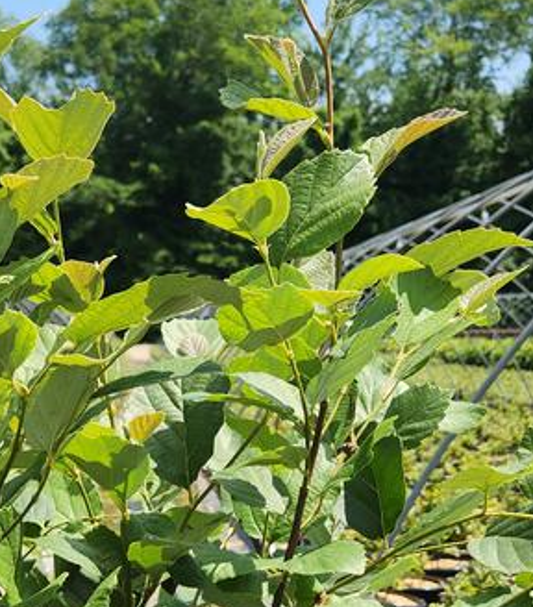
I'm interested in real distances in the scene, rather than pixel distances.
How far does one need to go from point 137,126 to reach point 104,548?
33700 millimetres

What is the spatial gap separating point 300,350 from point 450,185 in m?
37.3

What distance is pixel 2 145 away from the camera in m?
36.2

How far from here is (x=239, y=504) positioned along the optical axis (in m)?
0.96

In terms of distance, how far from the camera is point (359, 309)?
85 cm

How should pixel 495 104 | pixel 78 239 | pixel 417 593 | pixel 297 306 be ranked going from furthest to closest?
pixel 495 104 > pixel 78 239 > pixel 417 593 > pixel 297 306

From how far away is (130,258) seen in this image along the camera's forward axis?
104ft

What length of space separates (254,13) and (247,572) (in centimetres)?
3609

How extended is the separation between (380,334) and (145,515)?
0.84 feet

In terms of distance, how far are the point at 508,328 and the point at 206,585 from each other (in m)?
26.2

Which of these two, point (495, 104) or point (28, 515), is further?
point (495, 104)

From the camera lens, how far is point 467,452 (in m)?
9.57

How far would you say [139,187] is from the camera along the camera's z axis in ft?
104

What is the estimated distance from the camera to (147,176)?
32.7 meters

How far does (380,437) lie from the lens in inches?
35.2

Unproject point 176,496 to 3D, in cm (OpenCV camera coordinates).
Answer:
(-9, 20, 114)

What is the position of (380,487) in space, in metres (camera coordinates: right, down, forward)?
(0.09, 0.15, 0.90)

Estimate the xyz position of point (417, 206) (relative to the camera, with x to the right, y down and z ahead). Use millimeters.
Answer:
(4663, -2961, 36164)

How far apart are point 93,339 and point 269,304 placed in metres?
0.14

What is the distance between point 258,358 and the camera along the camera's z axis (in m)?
0.81

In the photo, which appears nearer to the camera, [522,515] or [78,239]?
[522,515]

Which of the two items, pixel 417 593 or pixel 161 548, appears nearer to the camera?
pixel 161 548

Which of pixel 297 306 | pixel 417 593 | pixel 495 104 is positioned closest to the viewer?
pixel 297 306
